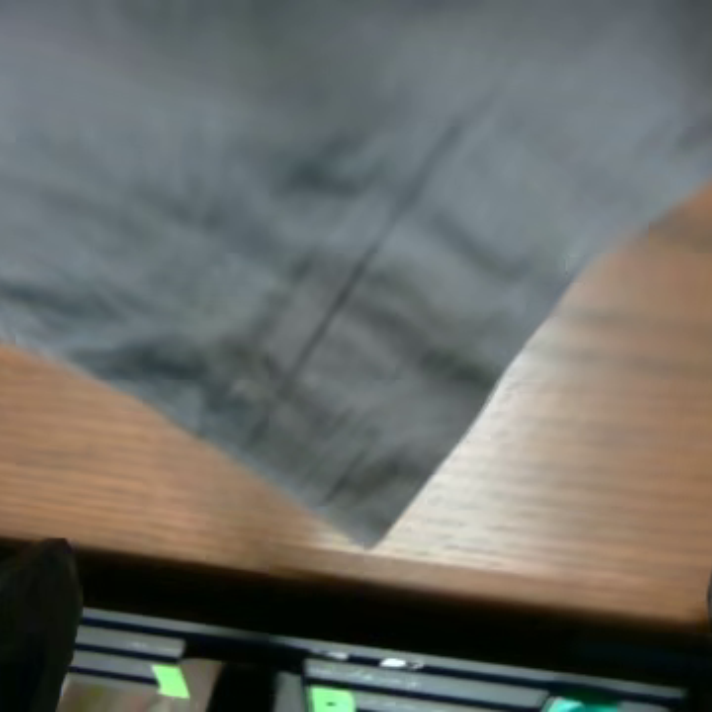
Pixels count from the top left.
Input: Are you pointing at the grey cloth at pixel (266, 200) closely enough that the miss is under 3 cm? Reply YES or NO.
Output: NO
Input: Is the gripper going to be short of the grey cloth even after moving 10 cm in the direction it points? Reply YES or NO.
Output: NO
